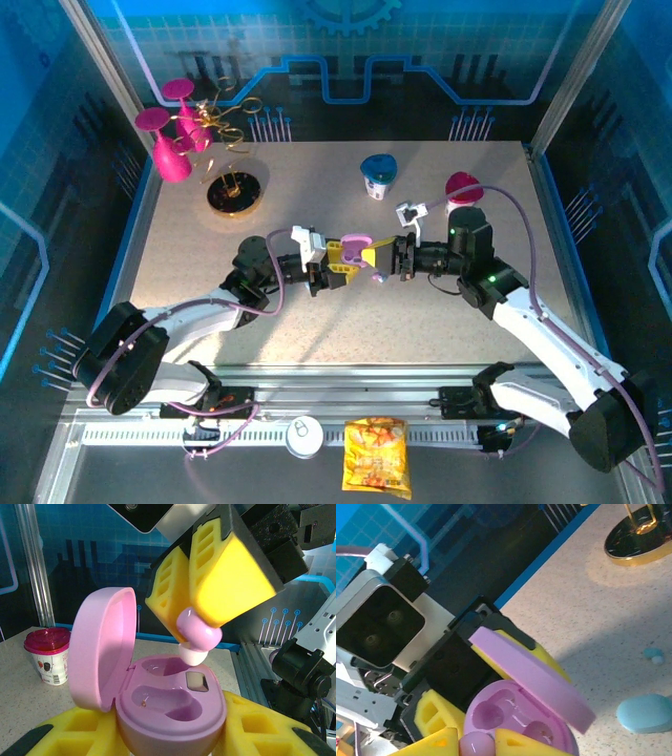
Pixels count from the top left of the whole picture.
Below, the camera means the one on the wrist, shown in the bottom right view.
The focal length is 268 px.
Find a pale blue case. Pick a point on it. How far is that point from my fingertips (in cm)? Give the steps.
Where the fingertips would meet: pixel (477, 743), depth ≈ 9.3 cm
Pale blue case: pixel (644, 713), depth ≈ 30.2 cm
Ahead = object depth - fingertip depth = 30.2 - 9.3 = 20.9 cm
Right of the fingertips ≈ 19.4 cm
Down from the fingertips ≈ 4.5 cm
Distance = √(ahead² + right² + down²) = √(20.9² + 19.4² + 4.5²) = 28.9 cm
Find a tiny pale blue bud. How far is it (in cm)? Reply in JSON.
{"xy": [651, 655], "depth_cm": 35.1}
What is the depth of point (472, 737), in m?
0.09
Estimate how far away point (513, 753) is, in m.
0.07
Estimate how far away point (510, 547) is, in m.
0.74
